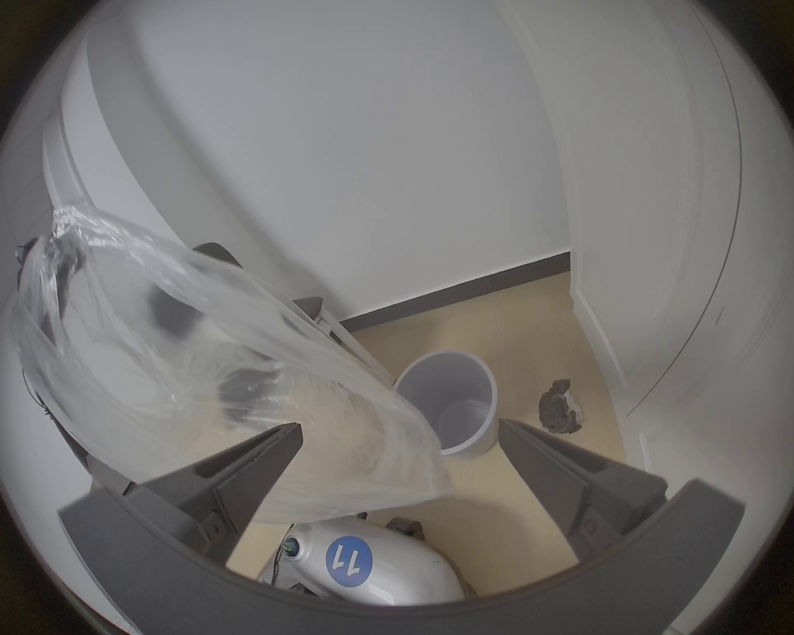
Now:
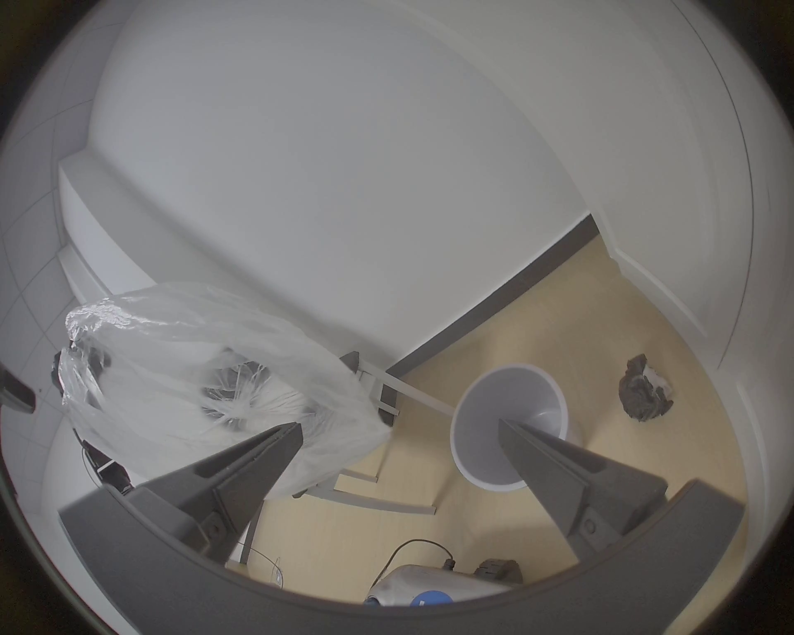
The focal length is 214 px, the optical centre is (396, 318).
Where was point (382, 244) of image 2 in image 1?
[376, 202]
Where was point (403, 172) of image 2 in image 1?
[424, 145]
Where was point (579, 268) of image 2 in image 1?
[540, 292]
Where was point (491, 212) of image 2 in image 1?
[487, 214]
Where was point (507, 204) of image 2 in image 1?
[503, 213]
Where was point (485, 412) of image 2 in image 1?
[424, 385]
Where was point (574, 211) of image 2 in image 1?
[555, 245]
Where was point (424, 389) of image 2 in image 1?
[368, 350]
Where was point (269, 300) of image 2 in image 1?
[240, 220]
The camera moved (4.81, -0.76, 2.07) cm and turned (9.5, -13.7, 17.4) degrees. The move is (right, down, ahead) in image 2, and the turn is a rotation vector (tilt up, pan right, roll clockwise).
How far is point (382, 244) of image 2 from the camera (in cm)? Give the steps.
Same point in image 1: (376, 202)
Lens distortion: too large to triangulate
Depth by eye ≈ 69.1 cm
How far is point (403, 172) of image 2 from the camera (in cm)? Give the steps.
Same point in image 1: (424, 145)
Lens distortion: too large to triangulate
Depth by eye ≈ 54.0 cm
